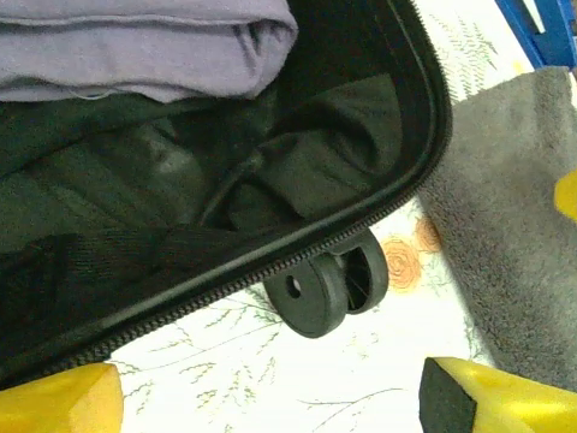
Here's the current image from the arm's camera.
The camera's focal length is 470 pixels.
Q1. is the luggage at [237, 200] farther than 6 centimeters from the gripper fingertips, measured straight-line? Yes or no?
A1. yes

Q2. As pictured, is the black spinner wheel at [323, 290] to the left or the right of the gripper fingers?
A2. right

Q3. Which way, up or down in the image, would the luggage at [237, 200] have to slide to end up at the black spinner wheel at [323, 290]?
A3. down

